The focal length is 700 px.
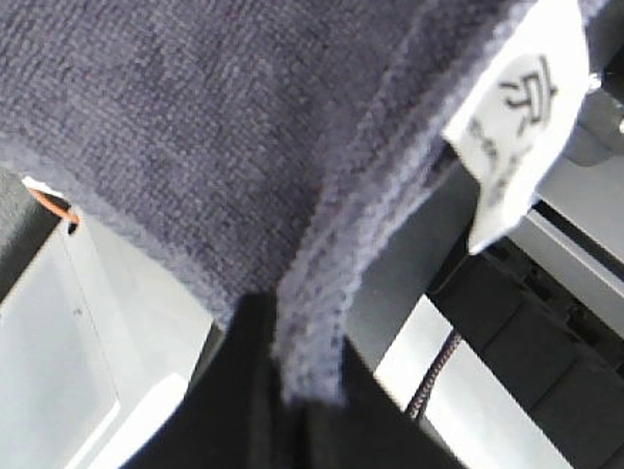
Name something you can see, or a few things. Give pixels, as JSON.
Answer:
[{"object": "white label", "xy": [516, 113]}]

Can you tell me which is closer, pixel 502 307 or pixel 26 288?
pixel 502 307

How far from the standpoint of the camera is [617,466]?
0.281 m

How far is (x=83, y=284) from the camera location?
0.881 metres

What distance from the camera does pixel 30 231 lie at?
105.0cm

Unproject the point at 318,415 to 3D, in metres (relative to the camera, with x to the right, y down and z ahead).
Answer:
(0.001, 0.020, 0.083)

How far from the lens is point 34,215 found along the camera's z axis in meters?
1.034

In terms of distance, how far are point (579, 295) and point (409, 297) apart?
0.113 metres

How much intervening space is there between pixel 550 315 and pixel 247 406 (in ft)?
0.873

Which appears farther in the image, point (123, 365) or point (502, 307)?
point (123, 365)

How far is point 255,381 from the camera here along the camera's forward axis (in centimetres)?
9.0

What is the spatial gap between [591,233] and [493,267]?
1.80 inches

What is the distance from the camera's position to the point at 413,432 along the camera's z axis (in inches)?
3.17

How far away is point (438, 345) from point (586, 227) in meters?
0.110

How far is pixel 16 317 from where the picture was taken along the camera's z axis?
982mm

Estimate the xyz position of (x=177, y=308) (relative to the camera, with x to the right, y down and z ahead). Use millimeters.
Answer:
(-142, 78, 749)

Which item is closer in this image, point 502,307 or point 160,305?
point 502,307

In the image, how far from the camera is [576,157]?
0.245 m
